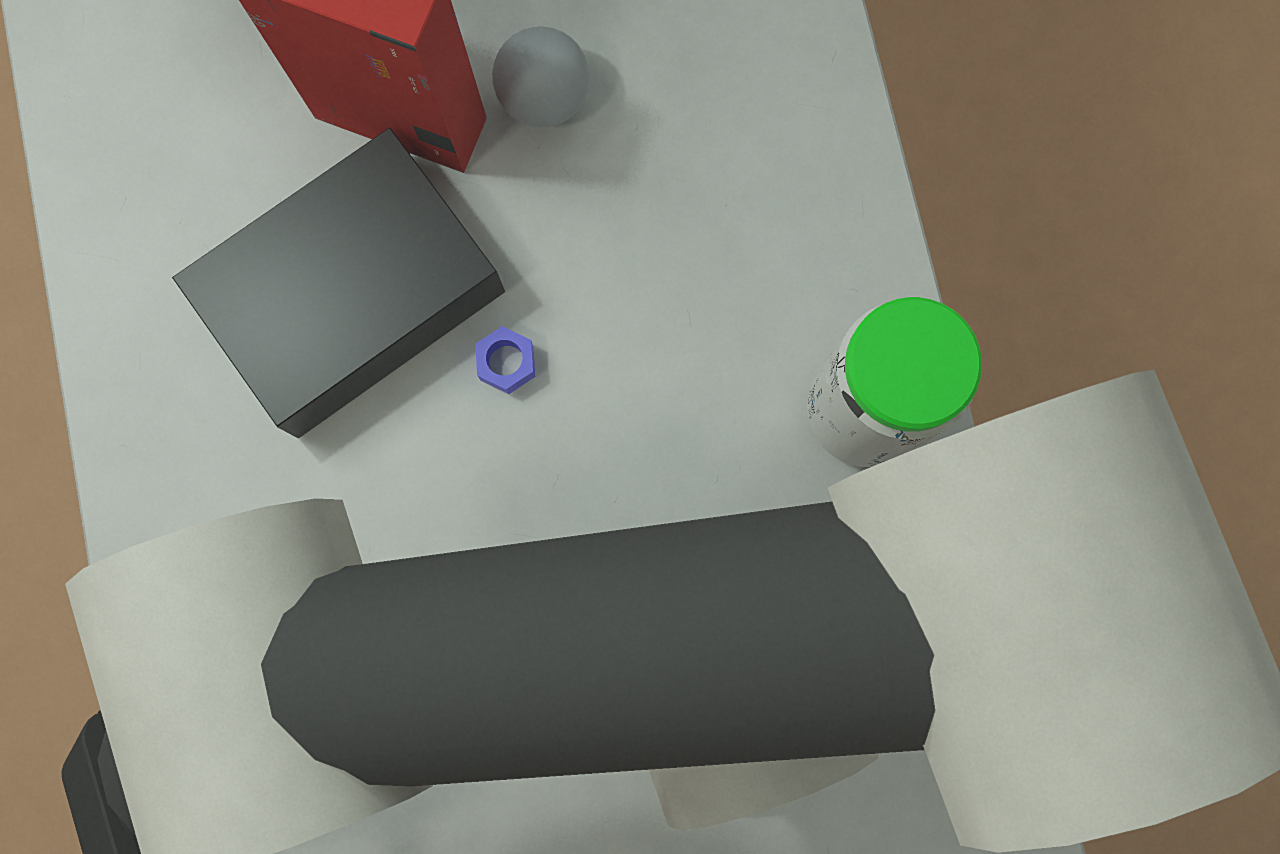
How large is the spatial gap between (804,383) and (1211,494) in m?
0.961

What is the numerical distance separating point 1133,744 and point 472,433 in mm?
489

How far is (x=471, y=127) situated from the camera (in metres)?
0.759

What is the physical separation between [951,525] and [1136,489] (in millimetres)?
49

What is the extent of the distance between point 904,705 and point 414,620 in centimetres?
15.5

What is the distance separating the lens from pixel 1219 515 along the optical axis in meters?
1.523

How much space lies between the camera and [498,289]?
29.77 inches

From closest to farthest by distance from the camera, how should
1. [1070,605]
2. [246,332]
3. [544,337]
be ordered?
[1070,605]
[246,332]
[544,337]

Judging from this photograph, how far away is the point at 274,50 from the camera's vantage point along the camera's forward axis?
27.16 inches

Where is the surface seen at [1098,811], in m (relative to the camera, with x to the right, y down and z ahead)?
(0.117, 0.098, 0.332)

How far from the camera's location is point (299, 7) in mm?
615

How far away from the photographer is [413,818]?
72.6 centimetres

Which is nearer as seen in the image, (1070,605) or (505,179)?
(1070,605)

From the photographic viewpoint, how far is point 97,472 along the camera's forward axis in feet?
2.476

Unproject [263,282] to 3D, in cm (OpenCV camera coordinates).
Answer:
(-20.9, -8.0, 72.3)

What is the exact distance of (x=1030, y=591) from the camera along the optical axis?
33.8 cm

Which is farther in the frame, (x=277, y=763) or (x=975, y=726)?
(x=277, y=763)
